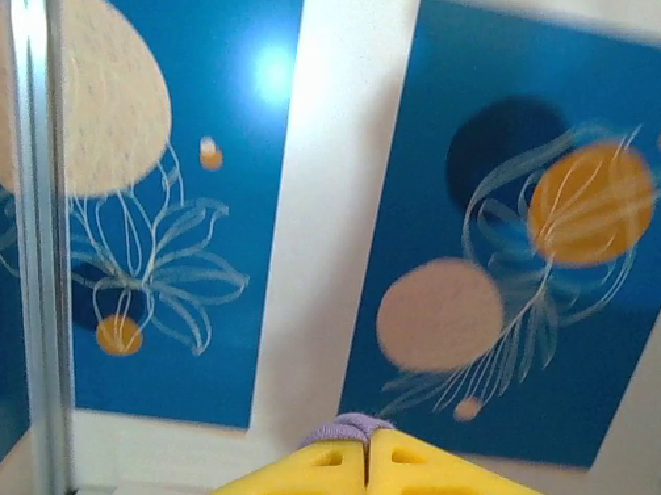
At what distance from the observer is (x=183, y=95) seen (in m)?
0.596

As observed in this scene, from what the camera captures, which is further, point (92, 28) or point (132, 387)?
point (132, 387)

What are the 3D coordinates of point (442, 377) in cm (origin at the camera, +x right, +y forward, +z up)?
(15.9, 72.2, -18.5)

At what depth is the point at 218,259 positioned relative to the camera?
66.4 cm

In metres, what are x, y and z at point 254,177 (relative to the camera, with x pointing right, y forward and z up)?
(-0.090, 0.628, 0.083)

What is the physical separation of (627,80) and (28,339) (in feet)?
2.584

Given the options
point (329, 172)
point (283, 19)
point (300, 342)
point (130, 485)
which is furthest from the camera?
point (130, 485)

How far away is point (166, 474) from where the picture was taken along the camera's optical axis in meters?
0.789

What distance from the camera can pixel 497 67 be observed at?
22.82 inches

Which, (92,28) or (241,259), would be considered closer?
(92,28)

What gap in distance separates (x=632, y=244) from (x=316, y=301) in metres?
0.421

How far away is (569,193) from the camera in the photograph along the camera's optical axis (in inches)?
24.71

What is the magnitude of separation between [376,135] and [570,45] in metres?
0.240

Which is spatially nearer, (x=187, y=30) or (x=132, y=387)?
(x=187, y=30)

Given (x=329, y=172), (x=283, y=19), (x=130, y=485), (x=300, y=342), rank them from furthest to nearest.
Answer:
(x=130, y=485) → (x=300, y=342) → (x=329, y=172) → (x=283, y=19)

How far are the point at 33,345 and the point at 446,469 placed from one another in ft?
2.357

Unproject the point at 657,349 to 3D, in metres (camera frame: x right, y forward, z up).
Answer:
(0.466, 0.701, -0.146)

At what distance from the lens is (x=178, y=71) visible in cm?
58.7

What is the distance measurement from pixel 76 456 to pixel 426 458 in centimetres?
85.0

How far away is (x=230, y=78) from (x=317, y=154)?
5.01 inches

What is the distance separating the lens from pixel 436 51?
1.889 ft

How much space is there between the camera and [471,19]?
0.564m

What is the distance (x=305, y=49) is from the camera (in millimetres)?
577
